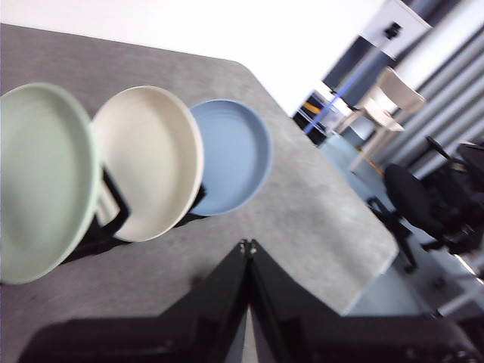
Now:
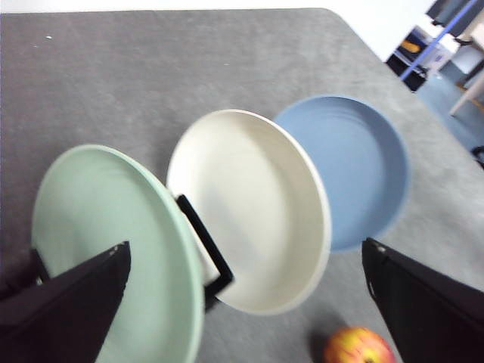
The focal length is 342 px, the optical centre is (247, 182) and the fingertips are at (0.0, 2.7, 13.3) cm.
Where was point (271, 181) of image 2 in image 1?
[167, 143]
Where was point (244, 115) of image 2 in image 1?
[150, 91]
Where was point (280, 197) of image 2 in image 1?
[172, 156]
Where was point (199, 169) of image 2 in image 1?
[113, 136]
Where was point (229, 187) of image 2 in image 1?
[136, 149]
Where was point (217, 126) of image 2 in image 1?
[129, 100]
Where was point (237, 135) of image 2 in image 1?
[144, 108]
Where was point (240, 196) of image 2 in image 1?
[143, 155]
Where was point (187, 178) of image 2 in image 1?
[102, 143]
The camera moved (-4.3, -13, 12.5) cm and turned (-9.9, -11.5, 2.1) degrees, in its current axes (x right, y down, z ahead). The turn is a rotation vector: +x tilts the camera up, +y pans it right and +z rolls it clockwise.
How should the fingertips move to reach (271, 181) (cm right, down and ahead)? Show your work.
Same point in image 1: (167, 143)
Lens distortion: small
Corrected for the turn = (167, 143) rotated by (9.9, 11.5, -2.1) degrees = (233, 85)
Parallax in y = 85 - 181 = -96 px
Pixels from centre = 85 - 182 = -97 px
Depth = (focal length · move down - pixels from centre · move ahead) / parallax = (342 · (-13) - (-97) · 12.5) / (-96) = (-4446 - (-1212.5)) / (-96) = -3233.5 / (-96) = 33.7 cm
Right of the camera = (x - centre x) · depth / focal length = (271 - 247) · 33.7 / 342 = 2.4 cm
Down from the camera = (y - centre y) · depth / focal length = (181 - 182) · 33.7 / 342 = -0.1 cm
From the fingertips = (right, down, depth) - fingertips = (2.4, -0.1, 33.7) - (0.0, 2.7, 13.3) = (2.4, -2.8, 20.4) cm
Between the fingers? no
